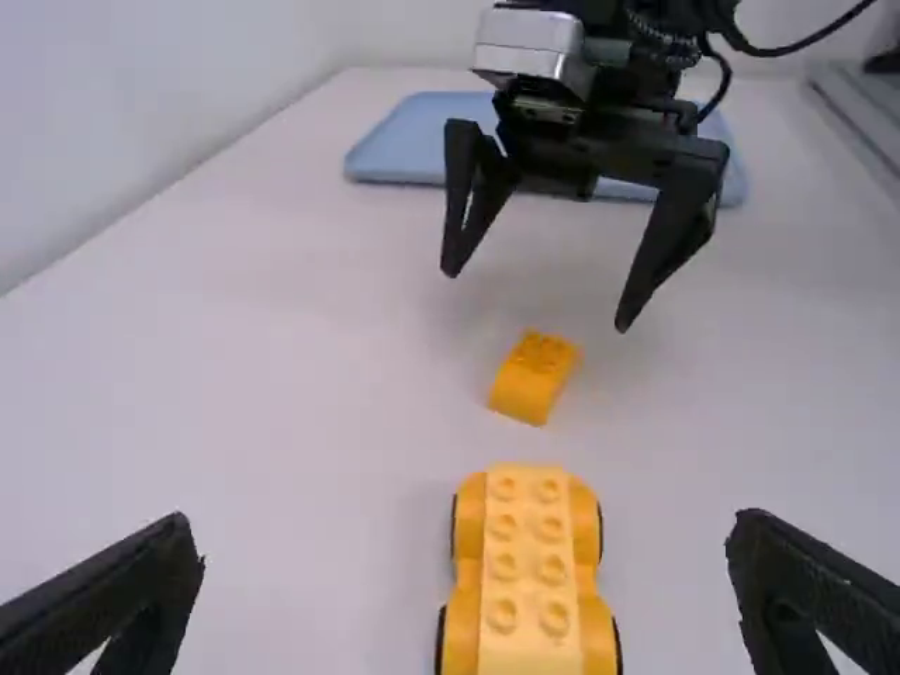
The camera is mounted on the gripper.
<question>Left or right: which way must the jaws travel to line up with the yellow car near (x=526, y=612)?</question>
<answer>right</answer>
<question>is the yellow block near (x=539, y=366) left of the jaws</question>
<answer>no</answer>
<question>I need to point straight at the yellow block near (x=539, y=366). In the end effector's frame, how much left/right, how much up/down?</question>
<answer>right 4.0 centimeters, down 6.6 centimeters</answer>
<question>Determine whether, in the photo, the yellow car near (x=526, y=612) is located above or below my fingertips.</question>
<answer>below</answer>
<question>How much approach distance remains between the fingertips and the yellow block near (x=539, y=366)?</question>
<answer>roughly 18.4 centimeters</answer>
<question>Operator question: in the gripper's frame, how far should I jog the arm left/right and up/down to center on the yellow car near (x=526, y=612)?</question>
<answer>right 2.0 centimeters, down 8.2 centimeters</answer>
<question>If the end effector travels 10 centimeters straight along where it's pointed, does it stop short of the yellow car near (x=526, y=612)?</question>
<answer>no</answer>
